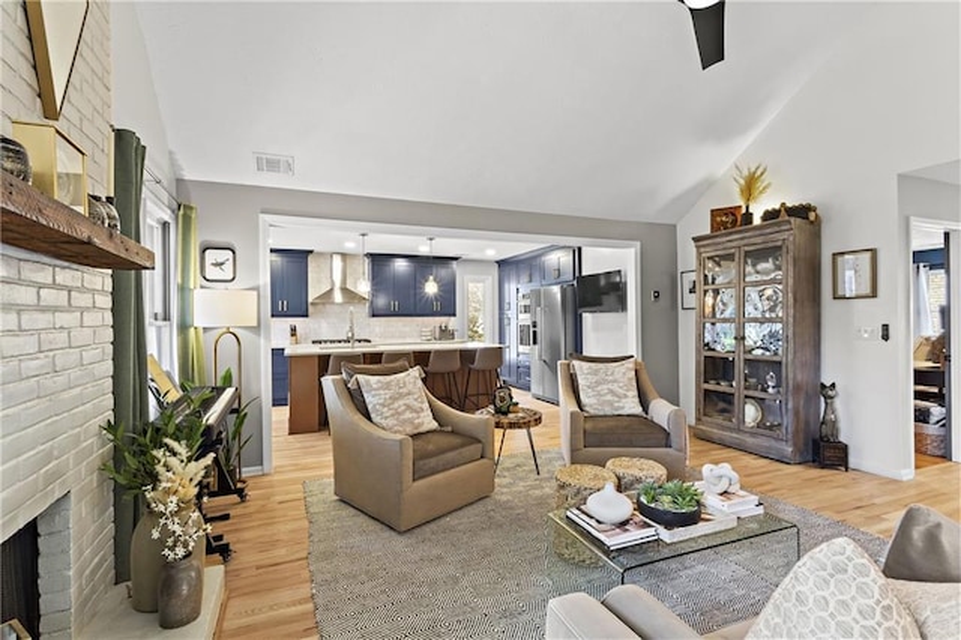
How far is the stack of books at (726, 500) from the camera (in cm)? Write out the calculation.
Endpoints: (694, 483), (764, 511)
True span ≈ 33.2 cm
Span in the image = √((764 − 694)² + (511 − 483)²) = 75 px
Focal length ≈ 480 px
Distance = focal length × true span ÷ span in the image = 480 × 33.2 ÷ 75 = 212.5 cm
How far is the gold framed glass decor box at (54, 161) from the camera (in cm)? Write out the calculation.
Endpoints: (11, 126), (87, 196)
True span ≈ 29.2 cm
Span in the image = √((87 − 11)² + (196 − 126)²) = 103 px
Distance = focal length × true span ÷ span in the image = 480 × 29.2 ÷ 103 = 136.1 cm
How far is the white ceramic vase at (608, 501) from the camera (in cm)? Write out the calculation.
Endpoints: (594, 492), (625, 521)
True span ≈ 17.3 cm
Span in the image = √((625 − 594)² + (521 − 492)²) = 42 px
Distance = focal length × true span ÷ span in the image = 480 × 17.3 ÷ 42 = 197.7 cm
